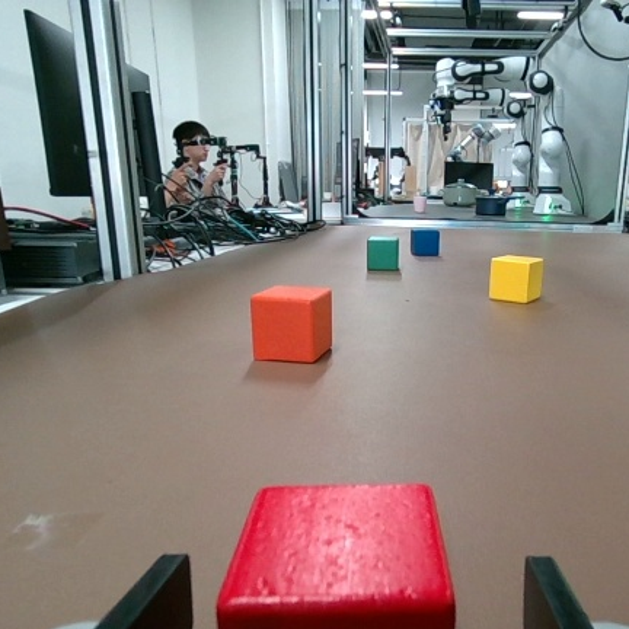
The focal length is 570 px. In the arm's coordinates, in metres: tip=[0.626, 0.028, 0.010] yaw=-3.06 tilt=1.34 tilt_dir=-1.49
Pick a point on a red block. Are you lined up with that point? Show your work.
Red block: pixel (337, 604)
Going straight down, the gripper lands at: (359, 568)
Error right in the image ≈ -0.001 m
Error up in the image ≈ -0.045 m
Image right, in the arm's axes = (cos(yaw), sin(yaw)) = (cos(-3.06), sin(-3.06)) = (-0.997, -0.082)
Image up, in the arm's axes = (-sin(yaw), cos(yaw)) = (0.082, -0.997)
Move = error right × image right + error up × image up = -0.001 × (-0.997, -0.082) + (-0.045) × (0.082, -0.997) = (-0.003, 0.045) m
Target = tip + move = (0.626, 0.028) + (-0.003, 0.045) = (0.623, 0.073) m
Length of the move = √((-0.003)² + 0.045²) = 0.045 m
Lined up (within 0.02 m)? 0.045 ≥ 0.02, so no
